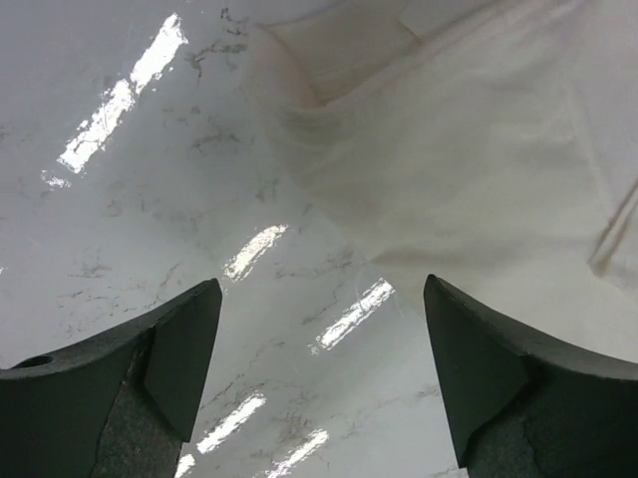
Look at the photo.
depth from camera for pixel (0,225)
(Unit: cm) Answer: I'd estimate 15 cm.
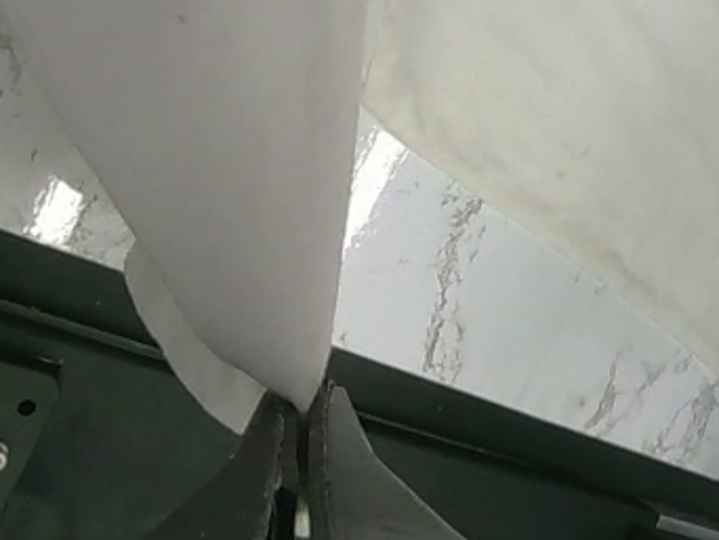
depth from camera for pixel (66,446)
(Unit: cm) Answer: I'd estimate 31 cm.
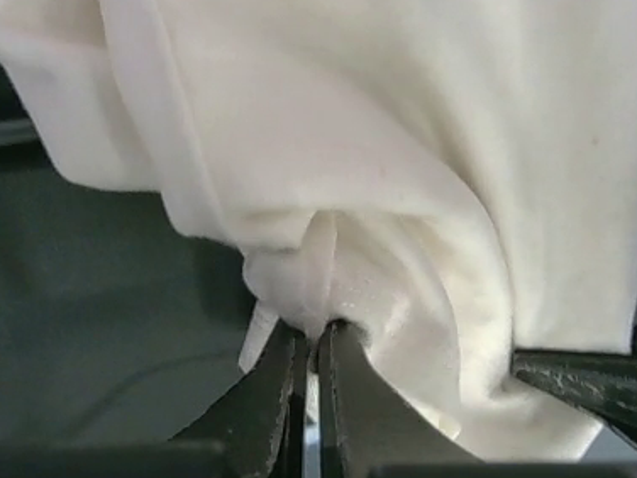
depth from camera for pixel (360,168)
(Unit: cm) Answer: I'd estimate 14 cm.
